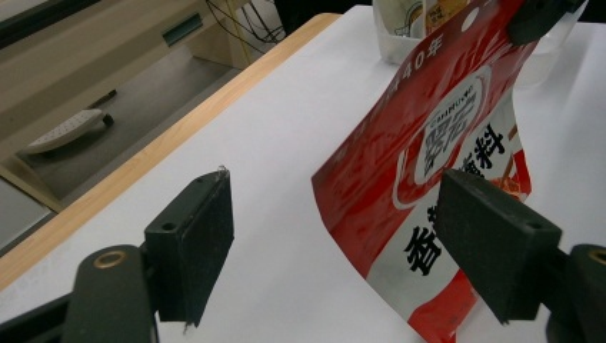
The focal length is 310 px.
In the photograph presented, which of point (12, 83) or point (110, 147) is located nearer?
point (12, 83)

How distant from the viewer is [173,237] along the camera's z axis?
0.226 ft

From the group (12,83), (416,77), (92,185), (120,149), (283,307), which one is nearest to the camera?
(416,77)

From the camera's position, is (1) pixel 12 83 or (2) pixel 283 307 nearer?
(2) pixel 283 307

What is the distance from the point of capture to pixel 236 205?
0.352 meters

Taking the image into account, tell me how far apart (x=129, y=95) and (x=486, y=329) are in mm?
2120

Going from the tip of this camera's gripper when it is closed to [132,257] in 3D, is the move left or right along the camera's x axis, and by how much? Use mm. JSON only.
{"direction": "left", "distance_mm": 47}

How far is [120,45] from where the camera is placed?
1248 mm

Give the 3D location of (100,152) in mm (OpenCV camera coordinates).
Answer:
(-1019, -97, 1549)

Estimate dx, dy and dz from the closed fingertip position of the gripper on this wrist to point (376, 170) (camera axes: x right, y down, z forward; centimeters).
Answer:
(2.4, -0.8, 2.9)

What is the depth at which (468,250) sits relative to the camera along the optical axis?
7.7cm

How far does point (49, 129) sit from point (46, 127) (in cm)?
1.0

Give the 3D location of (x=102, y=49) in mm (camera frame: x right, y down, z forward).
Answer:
(-789, -479, 1206)

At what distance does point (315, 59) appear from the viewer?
52.4 cm

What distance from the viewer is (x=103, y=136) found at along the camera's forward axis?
164.1 centimetres

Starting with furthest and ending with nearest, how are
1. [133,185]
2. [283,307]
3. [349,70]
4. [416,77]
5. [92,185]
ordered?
1. [92,185]
2. [349,70]
3. [133,185]
4. [283,307]
5. [416,77]

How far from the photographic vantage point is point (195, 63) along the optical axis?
196.6 cm

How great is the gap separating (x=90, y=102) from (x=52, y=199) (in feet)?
1.445

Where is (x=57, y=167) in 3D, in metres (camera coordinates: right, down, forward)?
(-1.232, -0.018, 1.543)

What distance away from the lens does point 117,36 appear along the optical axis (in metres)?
1.228

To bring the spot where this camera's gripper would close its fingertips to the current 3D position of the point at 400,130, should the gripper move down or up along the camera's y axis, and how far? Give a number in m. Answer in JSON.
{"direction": "up", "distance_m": 0.026}

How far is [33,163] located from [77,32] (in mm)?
896

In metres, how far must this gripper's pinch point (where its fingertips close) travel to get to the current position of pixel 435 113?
0.068

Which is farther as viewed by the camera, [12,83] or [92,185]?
[92,185]

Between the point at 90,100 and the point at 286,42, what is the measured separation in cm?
102.3

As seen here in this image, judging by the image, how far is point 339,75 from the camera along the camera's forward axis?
477 mm

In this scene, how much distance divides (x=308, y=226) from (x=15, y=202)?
1357mm
